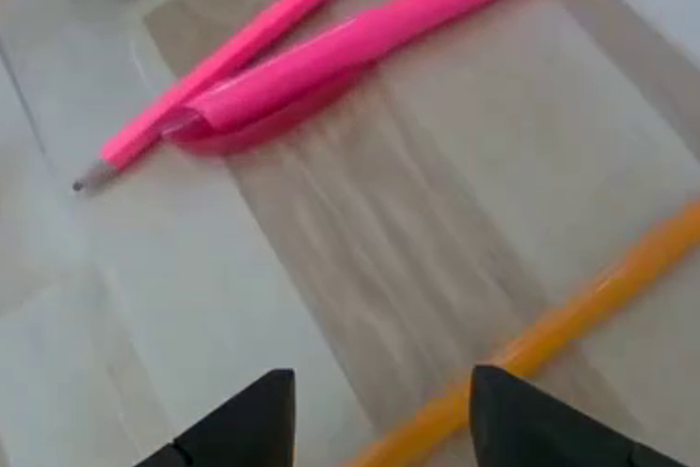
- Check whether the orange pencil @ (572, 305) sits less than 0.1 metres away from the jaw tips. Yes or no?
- Yes.
